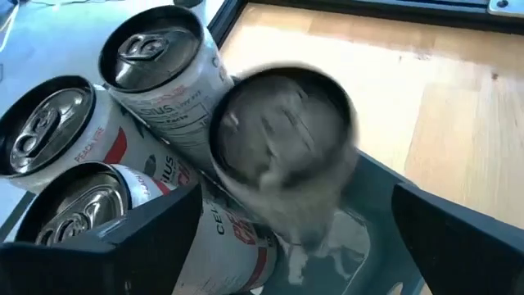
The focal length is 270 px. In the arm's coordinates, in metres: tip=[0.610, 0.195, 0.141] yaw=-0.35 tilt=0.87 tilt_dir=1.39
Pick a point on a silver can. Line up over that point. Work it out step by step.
Silver can: at (282, 156)
Spot straight below the gripper: (288, 196)
Error right in the picture ≈ 0.000 m
Error up in the picture ≈ 0.011 m
Picture right, in the arm's axes = (cos(yaw), sin(yaw)) = (cos(-0.35), sin(-0.35)) = (0.939, -0.343)
Picture up, in the arm's axes = (-sin(yaw), cos(yaw)) = (0.343, 0.939)
Move = error right · picture right + error up · picture up = 0.000 · (0.939, -0.343) + 0.011 · (0.343, 0.939) = (0.004, 0.010) m
New position = tip + move = (0.610, 0.195) + (0.004, 0.010) = (0.614, 0.205) m
Length of the move = √(0.004² + 0.010²) = 0.011 m
Lined up already (within 0.02 m)? 0.011 < 0.02, so yes
